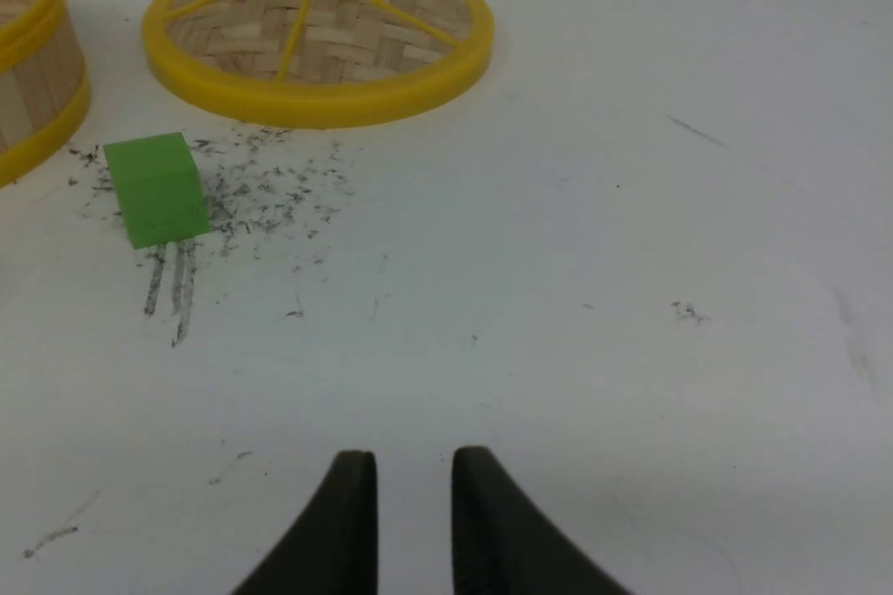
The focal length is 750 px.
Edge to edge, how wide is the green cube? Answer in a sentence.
The width of the green cube is 3.6cm.

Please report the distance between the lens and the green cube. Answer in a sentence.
Along the camera's viewing axis, the green cube is 31.6cm out.

